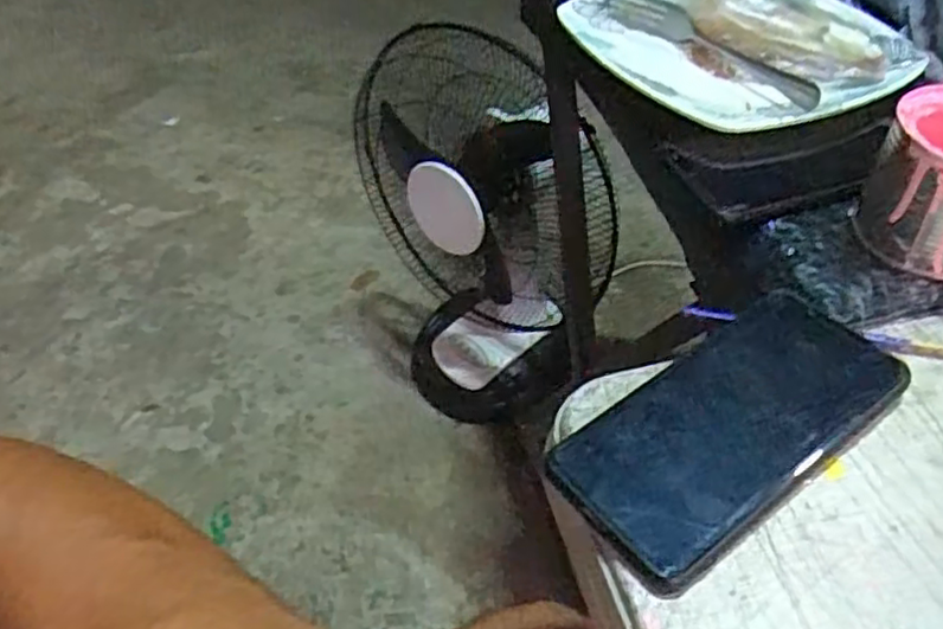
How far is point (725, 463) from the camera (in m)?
0.345
